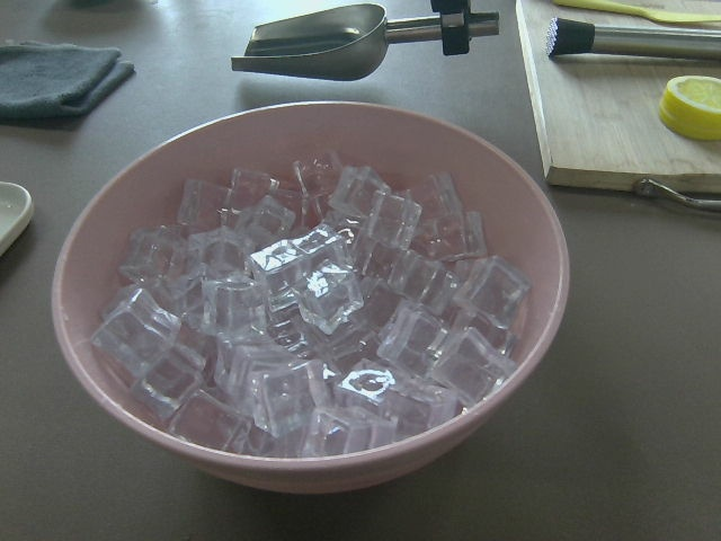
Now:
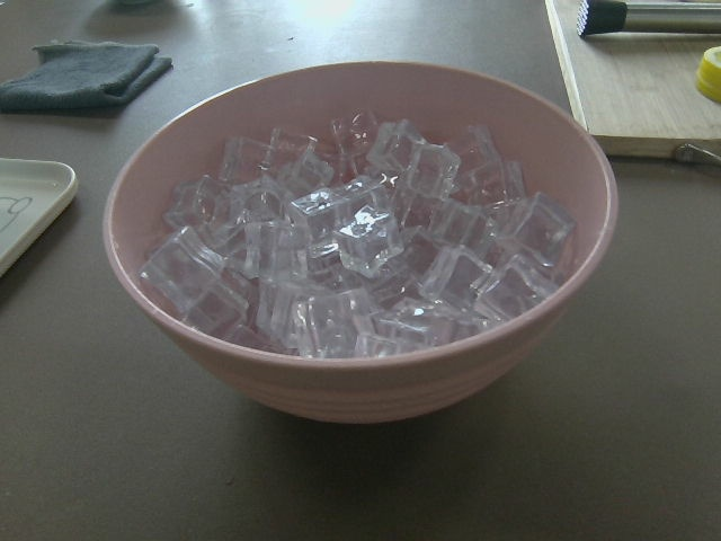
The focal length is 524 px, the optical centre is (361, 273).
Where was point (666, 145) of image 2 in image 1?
[627, 180]
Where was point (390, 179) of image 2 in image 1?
[352, 222]
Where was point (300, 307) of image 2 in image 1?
[255, 378]
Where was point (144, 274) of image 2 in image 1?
[96, 339]
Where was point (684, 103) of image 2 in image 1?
[646, 134]
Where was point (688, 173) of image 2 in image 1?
[647, 207]
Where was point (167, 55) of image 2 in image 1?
[129, 61]
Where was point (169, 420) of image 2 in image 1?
[126, 472]
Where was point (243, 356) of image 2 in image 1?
[193, 454]
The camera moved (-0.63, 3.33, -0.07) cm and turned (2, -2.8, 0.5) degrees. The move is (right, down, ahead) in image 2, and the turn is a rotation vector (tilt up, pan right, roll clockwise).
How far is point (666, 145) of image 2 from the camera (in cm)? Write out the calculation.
Match in image 1: (627, 180)
Lens distortion: small
Without the rotation = (627, 180) rotated by (-2, 2.8, -0.5) degrees = (658, 194)
Disparity in y = 194 − 145 = 49 px
Pixels from centre = 194 − 273 = -79 px
Depth = (focal length × move down − pixels from centre × move ahead) ÷ disparity = (524 × 3.33 − (-79) × (-0.07)) ÷ 49 = (1744.92 − 5.53) ÷ 49 = 1739.39 ÷ 49 = 35.5 cm
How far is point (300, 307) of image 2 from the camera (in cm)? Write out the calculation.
Match in image 1: (255, 378)
Lens distortion: small
Without the rotation = (255, 378) rotated by (-2, 2.8, -0.5) degrees = (282, 397)
Disparity in y = 397 − 307 = 90 px
Pixels from centre = 397 − 273 = 124 px
Depth = (focal length × move down − pixels from centre × move ahead) ÷ disparity = (524 × 3.33 − 124 × (-0.07)) ÷ 90 = (1744.92 − (-8.68)) ÷ 90 = 1753.6 ÷ 90 = 19.5 cm
